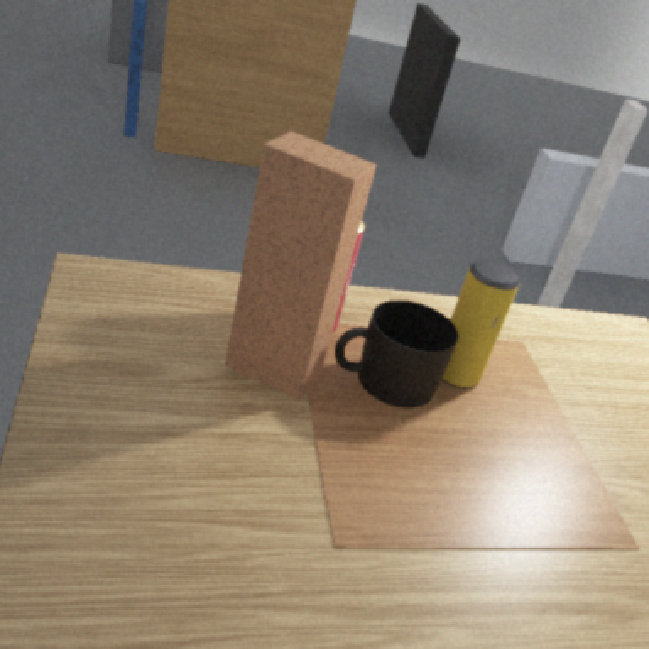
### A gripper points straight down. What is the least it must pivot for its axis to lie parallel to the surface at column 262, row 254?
0 degrees

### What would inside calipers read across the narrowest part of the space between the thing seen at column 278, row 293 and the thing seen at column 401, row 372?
0.7 cm

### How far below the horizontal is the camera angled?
33 degrees

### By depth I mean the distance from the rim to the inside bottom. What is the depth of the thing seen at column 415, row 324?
6.7 cm

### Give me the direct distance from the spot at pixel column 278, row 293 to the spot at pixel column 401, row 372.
14.3 cm

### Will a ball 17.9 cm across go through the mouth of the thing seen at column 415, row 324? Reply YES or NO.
NO

